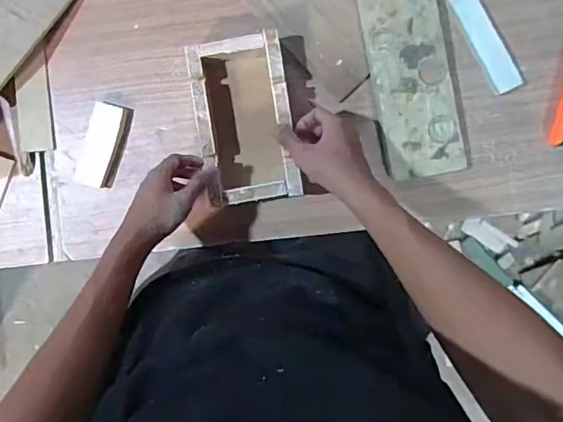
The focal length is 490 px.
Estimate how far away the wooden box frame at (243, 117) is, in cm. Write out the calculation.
Edge pixels: (230, 38), (256, 201)
Physical size ≈ 21.1 cm
Size in the image = √((256 - 230)² + (201 - 38)²) = 165 px
Depth = focal length × physical size / size in the image = 490 × 21.1 / 165 = 62.7 cm
